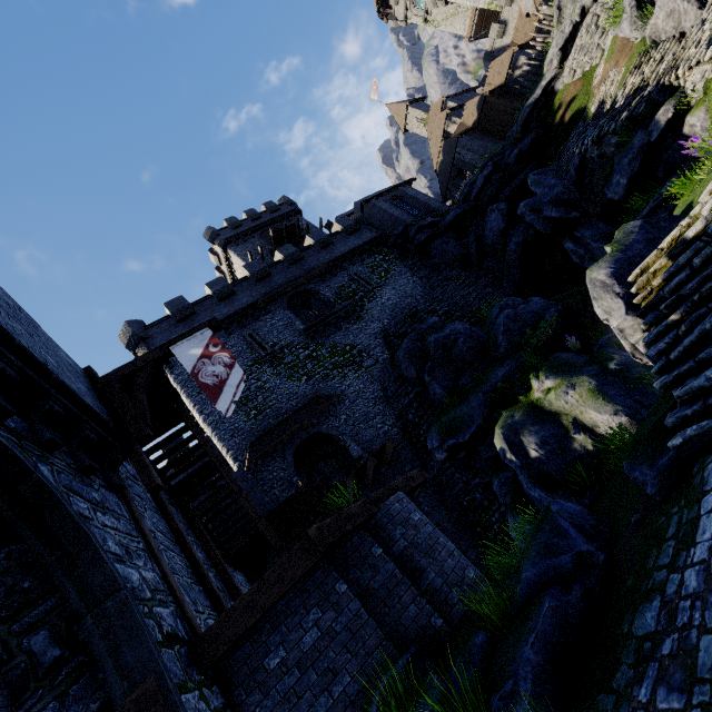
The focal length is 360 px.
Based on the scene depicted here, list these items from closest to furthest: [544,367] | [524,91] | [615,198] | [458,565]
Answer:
[458,565] → [544,367] → [615,198] → [524,91]

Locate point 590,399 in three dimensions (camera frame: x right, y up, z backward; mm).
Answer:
(6671, -1252, -10141)

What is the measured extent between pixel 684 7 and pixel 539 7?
86.8 ft

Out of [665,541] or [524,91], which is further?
[524,91]

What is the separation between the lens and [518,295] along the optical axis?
24.7 metres

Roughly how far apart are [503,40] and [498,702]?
6350cm

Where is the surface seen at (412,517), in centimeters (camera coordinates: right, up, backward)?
(126, -362, -796)

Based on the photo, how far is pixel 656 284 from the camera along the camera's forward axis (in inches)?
260

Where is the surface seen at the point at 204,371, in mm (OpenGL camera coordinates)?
(-3752, -371, -8797)

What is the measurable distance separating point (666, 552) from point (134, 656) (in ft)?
20.1

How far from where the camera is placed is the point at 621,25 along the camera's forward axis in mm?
15695

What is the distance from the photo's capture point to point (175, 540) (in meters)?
8.52

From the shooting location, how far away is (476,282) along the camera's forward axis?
26.0 meters

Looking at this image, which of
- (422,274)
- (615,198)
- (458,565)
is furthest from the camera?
(422,274)

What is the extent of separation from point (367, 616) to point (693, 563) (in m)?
4.68

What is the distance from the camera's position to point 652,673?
3.40 m

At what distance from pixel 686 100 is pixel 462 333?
1114cm

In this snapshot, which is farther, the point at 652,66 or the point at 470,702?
the point at 652,66

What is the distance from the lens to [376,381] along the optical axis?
70.0ft

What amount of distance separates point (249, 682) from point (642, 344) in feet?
30.6

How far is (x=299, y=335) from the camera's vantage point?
23.4m

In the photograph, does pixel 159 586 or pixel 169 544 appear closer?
pixel 159 586

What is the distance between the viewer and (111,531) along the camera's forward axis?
559 cm
